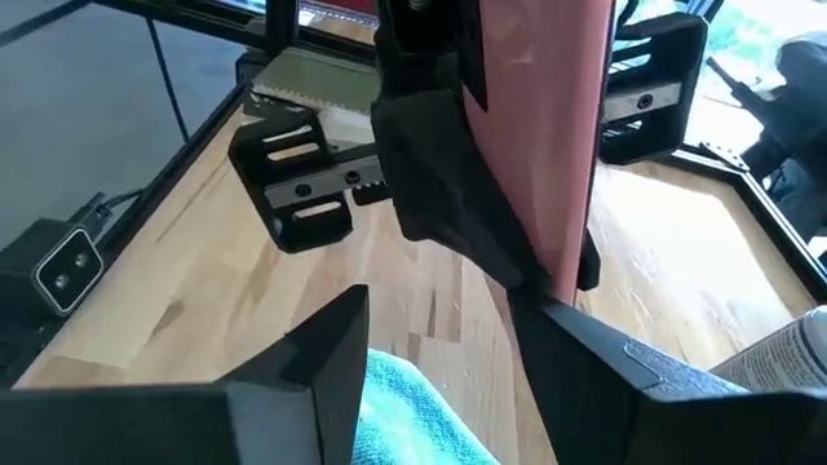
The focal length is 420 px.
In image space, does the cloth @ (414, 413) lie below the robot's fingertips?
yes

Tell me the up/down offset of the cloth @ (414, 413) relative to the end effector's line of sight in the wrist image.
160mm down

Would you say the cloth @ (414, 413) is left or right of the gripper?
left

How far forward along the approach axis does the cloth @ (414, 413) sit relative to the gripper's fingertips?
129mm

